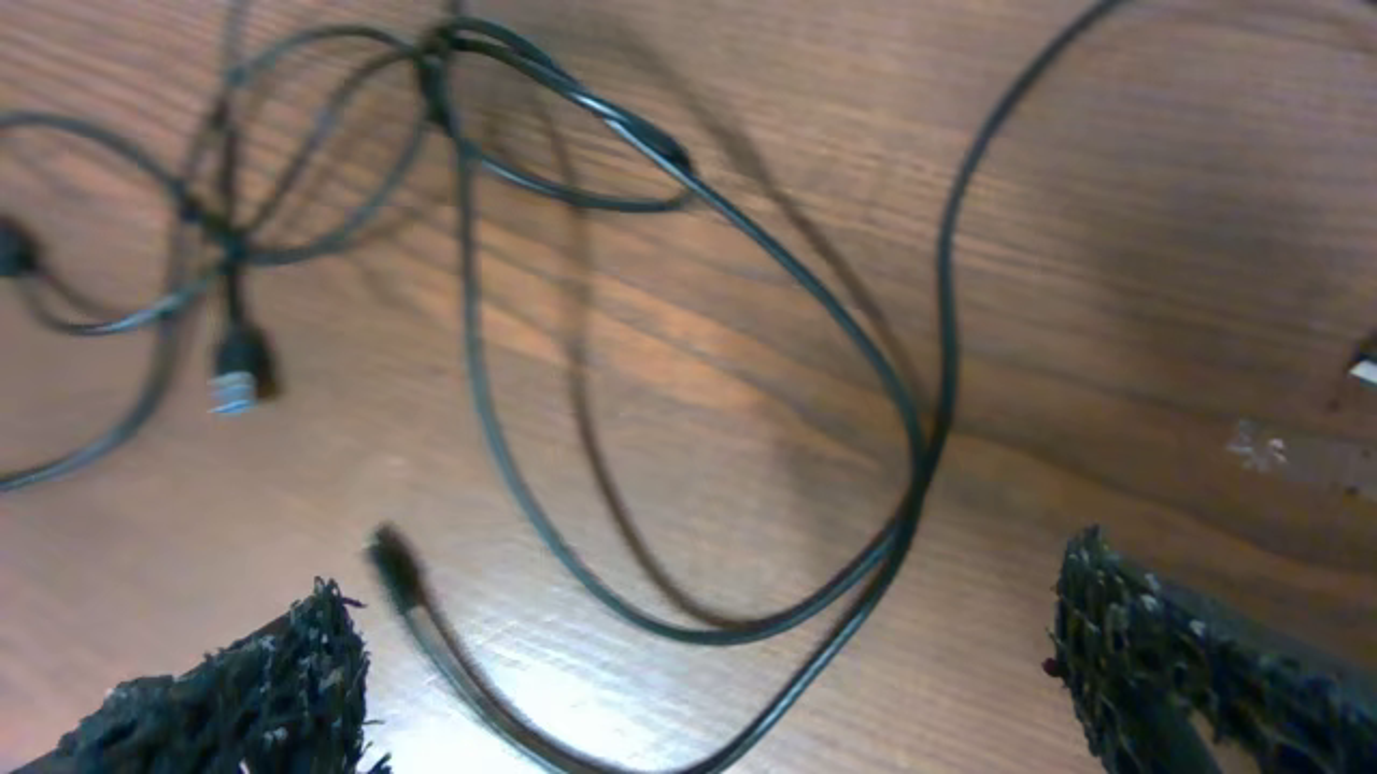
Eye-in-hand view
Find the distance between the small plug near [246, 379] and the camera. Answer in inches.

Maybe 10.3 inches.

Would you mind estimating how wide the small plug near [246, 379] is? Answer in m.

I'd estimate 0.021 meters.

